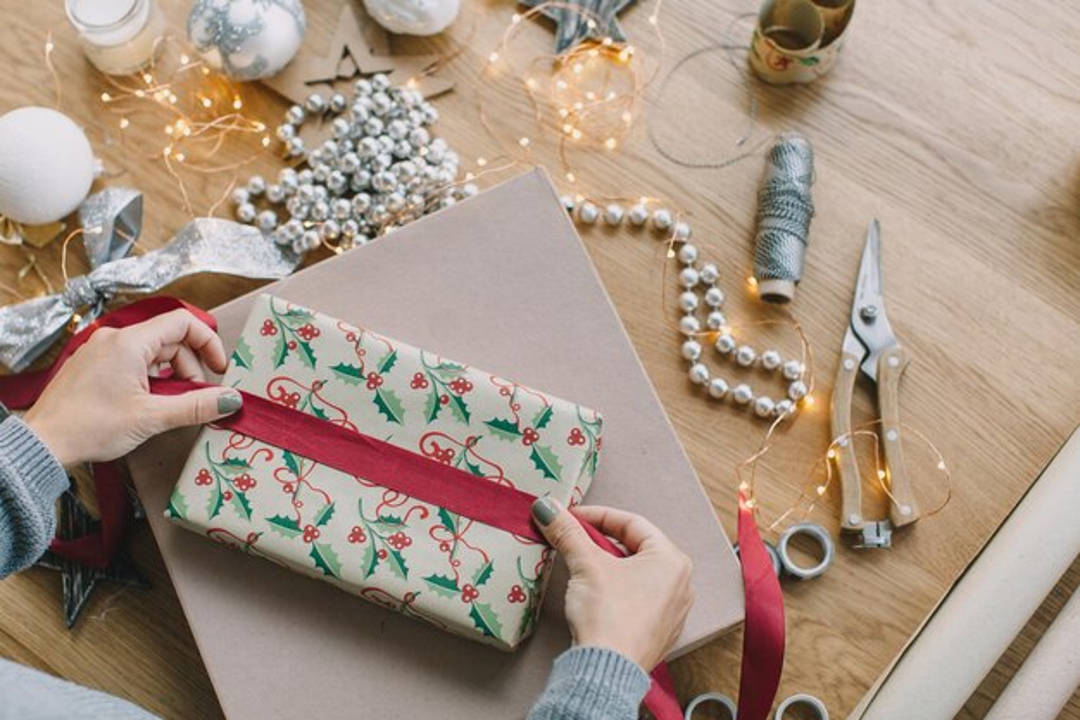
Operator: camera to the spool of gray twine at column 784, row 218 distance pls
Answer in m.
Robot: The depth is 1.019 m.
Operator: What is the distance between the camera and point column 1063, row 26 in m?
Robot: Looks like 1.066 m.
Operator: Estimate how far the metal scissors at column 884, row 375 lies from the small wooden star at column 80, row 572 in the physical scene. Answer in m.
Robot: I'd say 0.515 m.
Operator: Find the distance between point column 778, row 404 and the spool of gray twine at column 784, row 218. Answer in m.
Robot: Around 0.118 m.
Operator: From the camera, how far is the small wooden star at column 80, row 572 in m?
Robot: About 0.995 m from the camera.
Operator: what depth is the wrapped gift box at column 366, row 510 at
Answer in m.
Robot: Looks like 0.912 m.
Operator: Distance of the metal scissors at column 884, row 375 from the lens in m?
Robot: Somewhere near 1.013 m.
